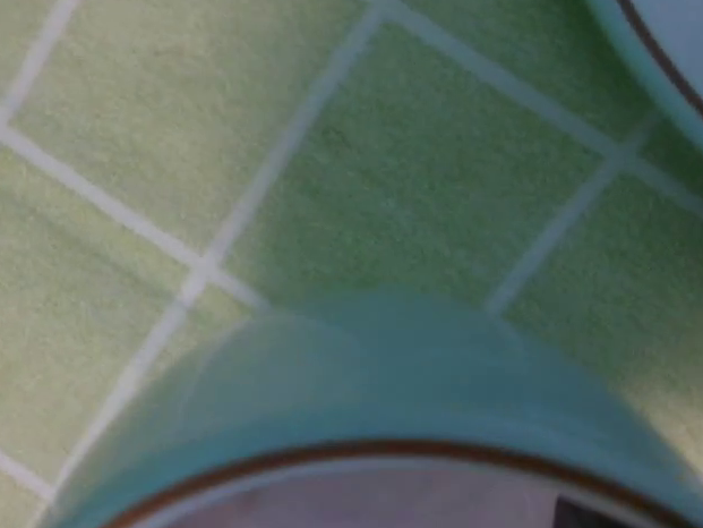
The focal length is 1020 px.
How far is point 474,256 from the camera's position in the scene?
14.8 centimetres

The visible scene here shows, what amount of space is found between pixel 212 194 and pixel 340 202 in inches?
0.78

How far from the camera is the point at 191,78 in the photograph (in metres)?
0.152

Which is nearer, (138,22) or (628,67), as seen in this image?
(628,67)

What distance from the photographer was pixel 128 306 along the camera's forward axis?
15.9cm

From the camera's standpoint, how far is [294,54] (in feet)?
0.488

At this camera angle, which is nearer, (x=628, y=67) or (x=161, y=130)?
(x=628, y=67)

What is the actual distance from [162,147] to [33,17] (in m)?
0.028

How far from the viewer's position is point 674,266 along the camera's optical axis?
0.144 m

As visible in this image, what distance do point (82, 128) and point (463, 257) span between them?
0.061 metres

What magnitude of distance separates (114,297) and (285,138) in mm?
37

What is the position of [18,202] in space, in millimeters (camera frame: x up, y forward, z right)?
(10, 159, -53)

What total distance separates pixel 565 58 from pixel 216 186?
2.08 inches

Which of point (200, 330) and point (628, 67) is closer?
point (628, 67)

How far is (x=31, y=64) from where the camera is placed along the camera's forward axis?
0.512 feet

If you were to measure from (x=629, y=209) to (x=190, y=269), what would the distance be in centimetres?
6.4

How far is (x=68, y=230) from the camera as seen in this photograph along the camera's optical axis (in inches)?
6.25

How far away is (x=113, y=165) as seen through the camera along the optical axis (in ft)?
0.512

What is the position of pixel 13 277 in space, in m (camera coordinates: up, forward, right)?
(-0.002, 0.161, -0.055)

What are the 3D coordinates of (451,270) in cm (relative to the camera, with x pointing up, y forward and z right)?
(-0.1, 14.9, 1.4)

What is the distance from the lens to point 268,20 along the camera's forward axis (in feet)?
0.488
